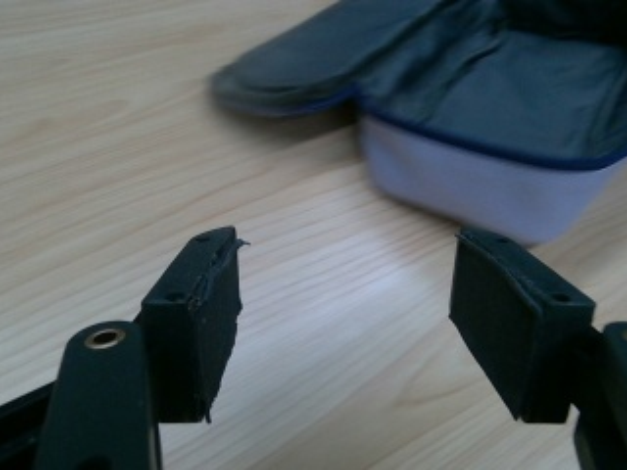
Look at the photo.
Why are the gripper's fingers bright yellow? They aren't yellow; the gripper's fingers are black.
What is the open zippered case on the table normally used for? Holding and carrying small items
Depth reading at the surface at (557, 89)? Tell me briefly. Approximately 257 millimetres.
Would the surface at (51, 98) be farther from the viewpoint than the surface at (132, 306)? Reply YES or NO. YES
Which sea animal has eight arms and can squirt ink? An octopus
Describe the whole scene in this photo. Two black gripper fingers reach in from the lower left and lower right over a light wood-grain surface. Behind them, at the upper right, is an open soft case with a dark lining and a pale lavender outside. Nothing is held between the fingers.
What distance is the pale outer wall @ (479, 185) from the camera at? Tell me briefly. 185 millimetres.
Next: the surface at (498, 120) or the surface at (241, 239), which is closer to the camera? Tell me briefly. Looks like the surface at (241, 239).
